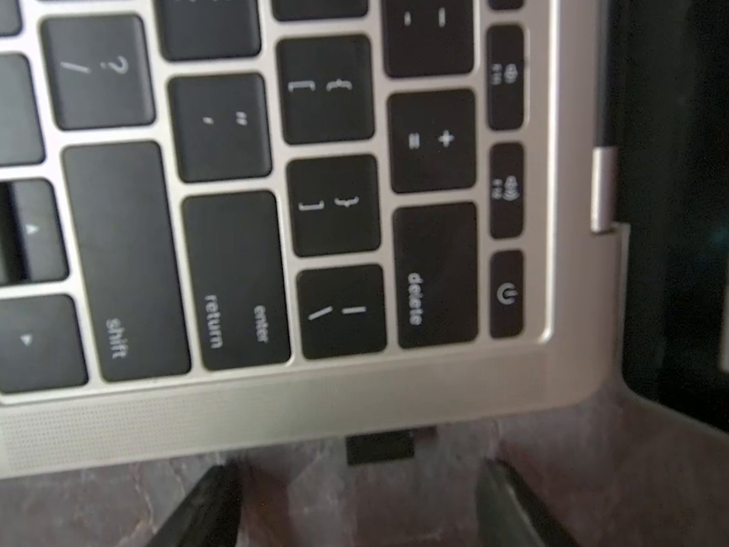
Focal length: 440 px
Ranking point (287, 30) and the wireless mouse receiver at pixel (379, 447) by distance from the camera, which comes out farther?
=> The wireless mouse receiver at pixel (379, 447)
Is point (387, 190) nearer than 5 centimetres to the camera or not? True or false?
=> False
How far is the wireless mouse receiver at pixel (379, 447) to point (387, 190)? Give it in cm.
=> 5.1 centimetres
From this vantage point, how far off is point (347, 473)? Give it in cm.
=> 10.3 centimetres
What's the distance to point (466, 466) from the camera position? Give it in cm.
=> 10.6 centimetres
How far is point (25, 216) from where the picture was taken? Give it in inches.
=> 2.9 inches
